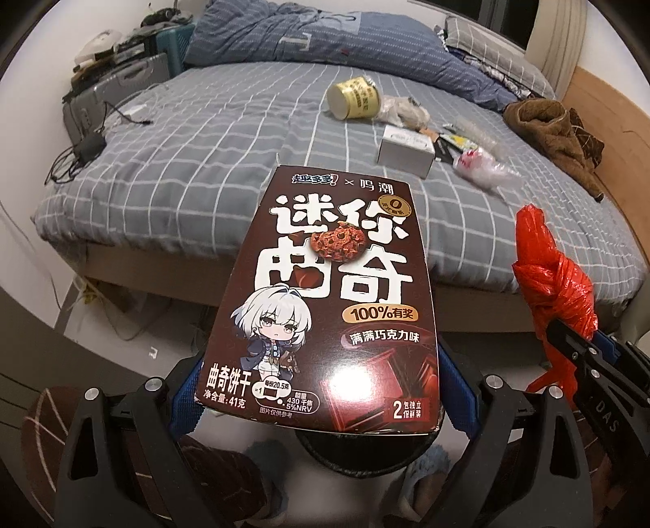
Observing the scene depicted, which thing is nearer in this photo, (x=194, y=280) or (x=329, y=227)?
(x=329, y=227)

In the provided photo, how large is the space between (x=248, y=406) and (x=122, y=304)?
2.988 ft

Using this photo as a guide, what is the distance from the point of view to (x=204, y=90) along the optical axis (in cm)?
50.1

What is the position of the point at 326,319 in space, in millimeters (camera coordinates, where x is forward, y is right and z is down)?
(94, 1, 20)

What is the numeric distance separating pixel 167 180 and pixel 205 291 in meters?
0.22

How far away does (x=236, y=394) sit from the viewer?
0.07 metres

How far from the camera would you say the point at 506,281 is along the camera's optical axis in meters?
0.27

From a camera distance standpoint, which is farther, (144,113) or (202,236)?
(144,113)

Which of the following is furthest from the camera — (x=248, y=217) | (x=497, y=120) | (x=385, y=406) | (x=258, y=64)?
(x=258, y=64)

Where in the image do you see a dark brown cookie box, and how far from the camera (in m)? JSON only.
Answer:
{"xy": [333, 300], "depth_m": 0.100}

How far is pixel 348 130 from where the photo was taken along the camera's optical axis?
35.8cm

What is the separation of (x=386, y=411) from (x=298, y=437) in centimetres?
36.2

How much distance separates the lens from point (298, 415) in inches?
2.83

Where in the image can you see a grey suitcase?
[118, 97]

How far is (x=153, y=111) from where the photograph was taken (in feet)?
1.33

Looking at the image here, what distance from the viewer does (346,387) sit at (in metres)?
0.08

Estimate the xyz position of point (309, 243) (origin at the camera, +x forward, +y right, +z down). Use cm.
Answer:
(11.7, -0.6, -1.1)

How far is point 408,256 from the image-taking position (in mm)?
117

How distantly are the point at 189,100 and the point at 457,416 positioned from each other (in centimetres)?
70.0
